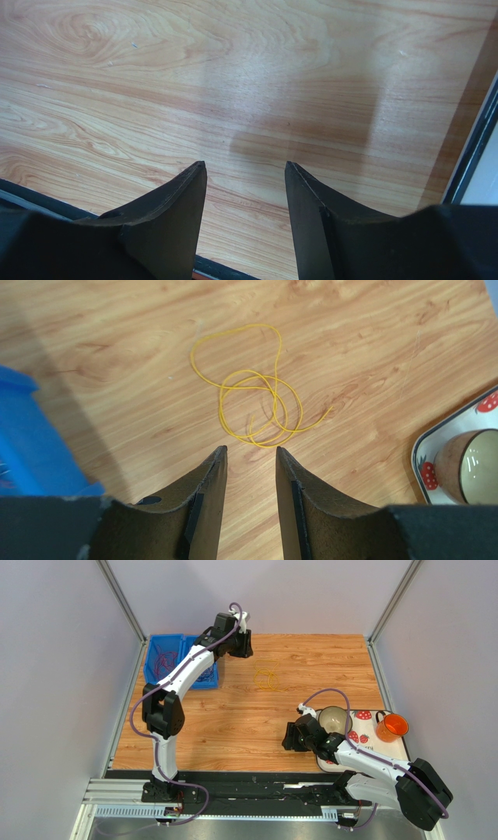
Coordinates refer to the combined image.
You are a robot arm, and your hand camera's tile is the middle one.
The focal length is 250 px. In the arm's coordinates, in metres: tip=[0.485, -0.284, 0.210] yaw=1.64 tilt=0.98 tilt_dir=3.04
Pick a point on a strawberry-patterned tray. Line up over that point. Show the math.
Strawberry-patterned tray: pixel (436, 437)
Going straight down, the gripper lands at: (215, 448)
Offset right in the picture ≈ 0.362 m
Offset up in the picture ≈ 0.018 m
Picture right, in the arm's axes = (cos(yaw), sin(yaw)) = (cos(1.64), sin(1.64)) = (-0.069, 0.998)
Picture up, in the arm's axes = (-sin(yaw), cos(yaw)) = (-0.998, -0.069)
Move = offset right * picture right + offset up * picture up = 0.362 * (-0.069, 0.998) + 0.018 * (-0.998, -0.069) = (-0.043, 0.360) m
Target = tip + move = (0.485, -0.284) + (-0.043, 0.360) = (0.442, 0.076) m
Length of the move = sqrt((-0.043)^2 + 0.360^2) = 0.363 m
Already lined up (within 0.02 m)? 0.363 >= 0.02, so no
